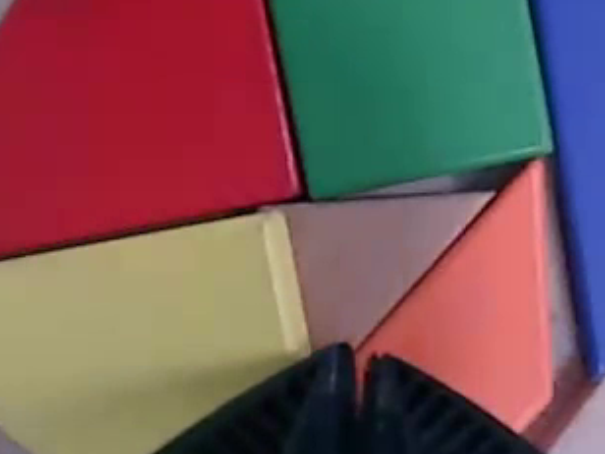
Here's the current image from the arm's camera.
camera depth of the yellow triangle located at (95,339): 13.1 cm
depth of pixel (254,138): 12.4 cm
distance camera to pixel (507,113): 11.9 cm
